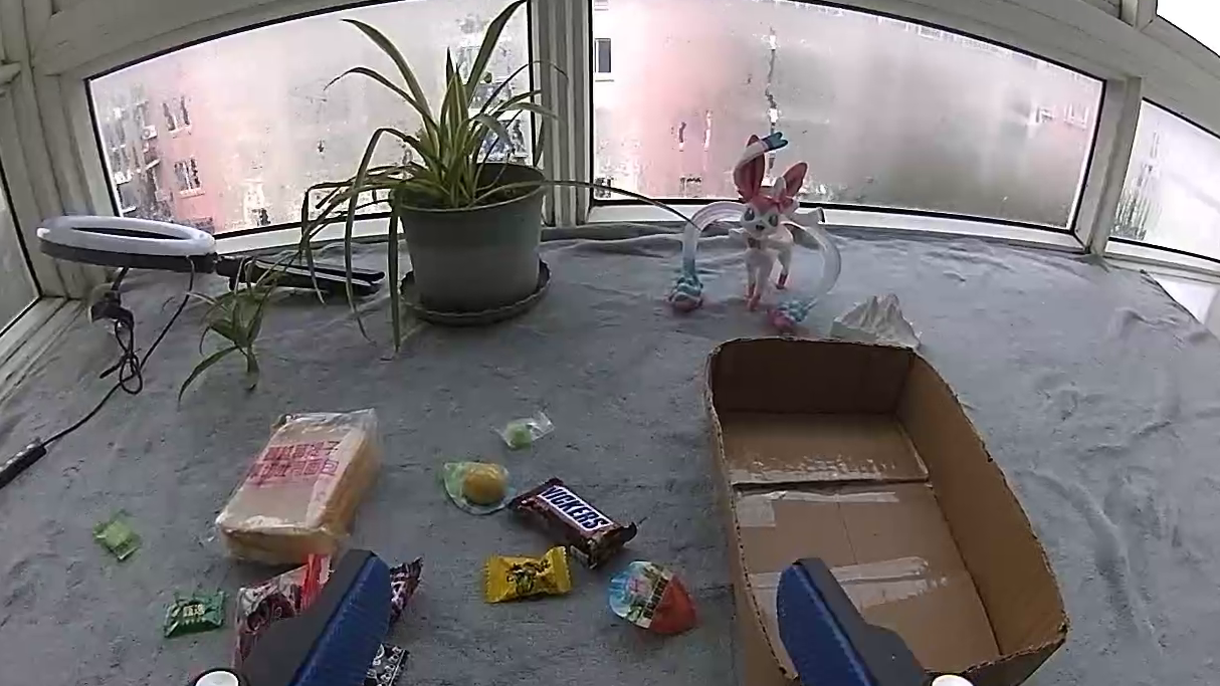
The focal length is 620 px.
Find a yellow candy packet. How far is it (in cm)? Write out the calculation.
Location: (511, 575)
Opposite edges: (483, 579), (569, 568)
Apparent span = sqrt((569 - 483)**2 + (579 - 568)**2) = 87 px
Real span ~ 4.9 cm
Distance = focal length * real span / apparent span = 620 * 4.9 / 87 = 34.9 cm
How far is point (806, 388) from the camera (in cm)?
44.1
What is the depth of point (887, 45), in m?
0.635
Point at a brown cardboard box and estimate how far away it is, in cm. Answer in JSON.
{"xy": [851, 457], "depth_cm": 41.1}
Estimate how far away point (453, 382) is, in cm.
50.0
